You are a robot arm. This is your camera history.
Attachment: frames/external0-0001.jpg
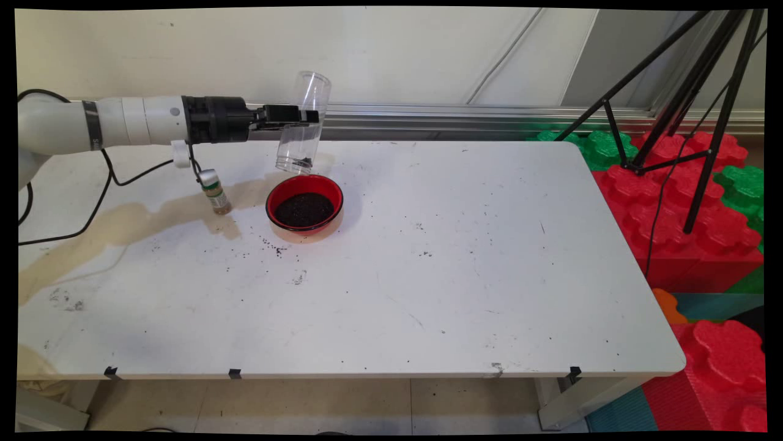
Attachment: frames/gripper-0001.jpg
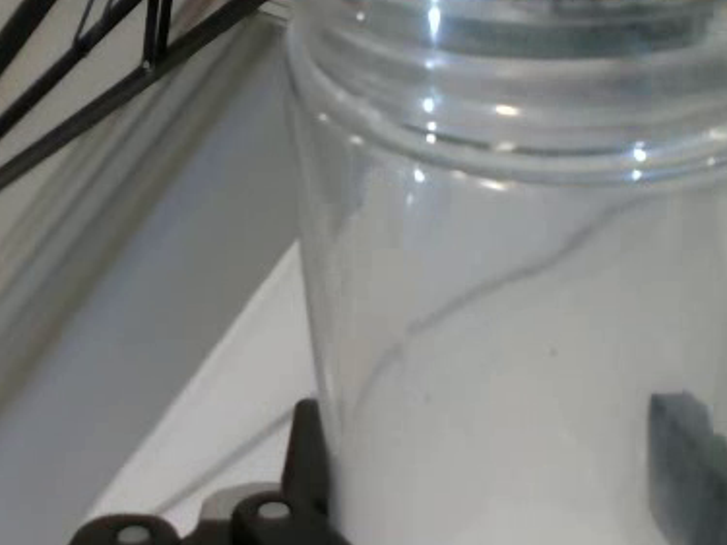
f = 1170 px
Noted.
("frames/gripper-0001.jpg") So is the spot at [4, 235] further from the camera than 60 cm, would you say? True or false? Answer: True.
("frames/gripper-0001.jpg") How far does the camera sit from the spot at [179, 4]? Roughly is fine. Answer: Approx. 119 cm.
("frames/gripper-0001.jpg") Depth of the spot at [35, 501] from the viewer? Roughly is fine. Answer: Approx. 101 cm.
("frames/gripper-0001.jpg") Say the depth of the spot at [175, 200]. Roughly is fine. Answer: Approx. 112 cm.
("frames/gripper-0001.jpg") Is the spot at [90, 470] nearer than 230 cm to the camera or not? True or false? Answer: True.
